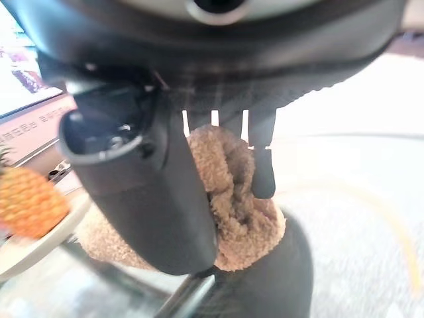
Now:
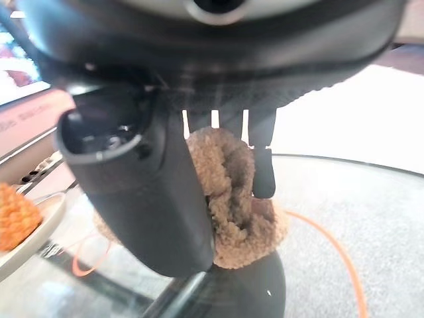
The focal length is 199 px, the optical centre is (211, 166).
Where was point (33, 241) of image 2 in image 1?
[64, 227]
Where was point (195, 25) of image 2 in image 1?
on the gripper
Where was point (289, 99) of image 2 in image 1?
on the gripper
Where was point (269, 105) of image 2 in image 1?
on the gripper
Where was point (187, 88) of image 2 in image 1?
on the gripper
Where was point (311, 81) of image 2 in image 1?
on the gripper
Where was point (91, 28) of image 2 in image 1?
on the gripper
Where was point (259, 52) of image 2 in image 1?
on the gripper
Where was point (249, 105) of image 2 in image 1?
on the gripper
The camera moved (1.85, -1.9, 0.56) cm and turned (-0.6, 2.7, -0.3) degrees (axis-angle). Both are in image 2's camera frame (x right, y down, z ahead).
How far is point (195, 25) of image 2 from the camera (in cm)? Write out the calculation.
In image 1: it moves with the camera, so can't triangulate
Depth by eye ≈ 4.1 cm
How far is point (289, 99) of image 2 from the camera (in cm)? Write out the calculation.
In image 1: it moves with the camera, so can't triangulate
Depth by eye ≈ 6.2 cm
